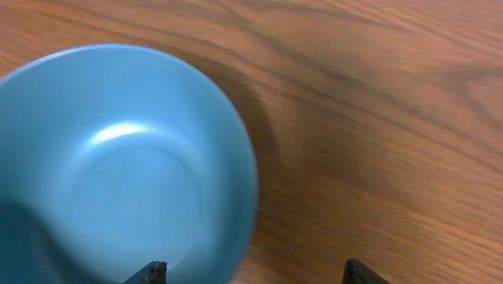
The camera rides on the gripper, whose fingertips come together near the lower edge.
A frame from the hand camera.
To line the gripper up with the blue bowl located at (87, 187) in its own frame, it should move 11.5 cm to the left and 3.5 cm down.
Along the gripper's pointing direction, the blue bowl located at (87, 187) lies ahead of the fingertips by 11.7 cm.
